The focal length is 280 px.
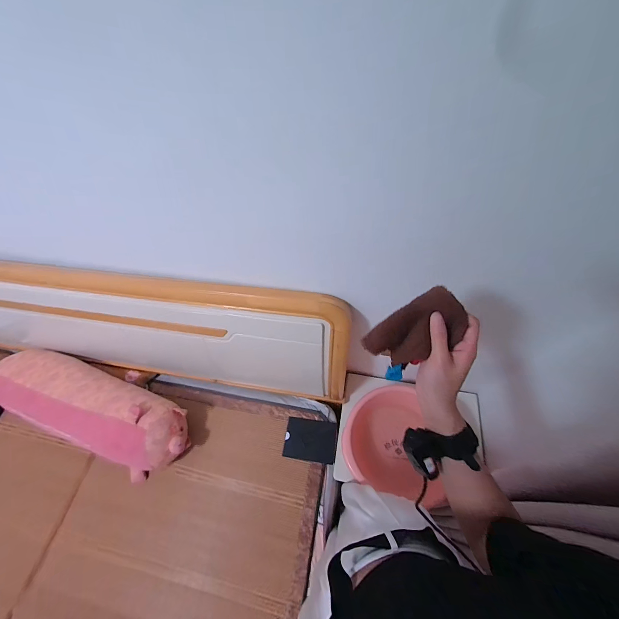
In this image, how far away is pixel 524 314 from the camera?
0.64 metres

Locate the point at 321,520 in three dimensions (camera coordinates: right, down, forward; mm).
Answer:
(40, 690, 899)

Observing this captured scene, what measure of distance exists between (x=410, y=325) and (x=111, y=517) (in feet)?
4.00

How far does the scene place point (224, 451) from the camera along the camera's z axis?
1.03m

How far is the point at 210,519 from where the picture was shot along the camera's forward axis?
3.087 ft

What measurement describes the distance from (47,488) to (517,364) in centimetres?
175.4

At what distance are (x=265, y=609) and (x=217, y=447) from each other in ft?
1.58

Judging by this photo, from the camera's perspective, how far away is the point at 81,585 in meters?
0.88

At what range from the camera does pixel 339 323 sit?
0.70 m

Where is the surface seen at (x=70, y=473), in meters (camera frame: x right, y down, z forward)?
(-0.987, 0.678, 1.139)

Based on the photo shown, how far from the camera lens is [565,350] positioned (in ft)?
1.94

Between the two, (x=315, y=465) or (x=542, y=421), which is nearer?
(x=542, y=421)

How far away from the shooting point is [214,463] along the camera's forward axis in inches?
39.97

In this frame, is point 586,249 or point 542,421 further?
point 542,421

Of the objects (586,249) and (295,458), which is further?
(295,458)

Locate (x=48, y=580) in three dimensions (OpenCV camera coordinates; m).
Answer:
(-0.839, 0.870, 0.883)

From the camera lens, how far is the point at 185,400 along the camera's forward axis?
114.1 centimetres

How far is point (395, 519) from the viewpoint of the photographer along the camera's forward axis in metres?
0.48

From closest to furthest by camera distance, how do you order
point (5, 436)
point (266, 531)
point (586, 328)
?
point (586, 328) < point (266, 531) < point (5, 436)

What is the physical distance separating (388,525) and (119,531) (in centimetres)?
98.2

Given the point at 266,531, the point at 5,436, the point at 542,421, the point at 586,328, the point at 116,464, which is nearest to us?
the point at 586,328

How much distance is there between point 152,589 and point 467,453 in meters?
1.11

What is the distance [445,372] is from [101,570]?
1.26 m
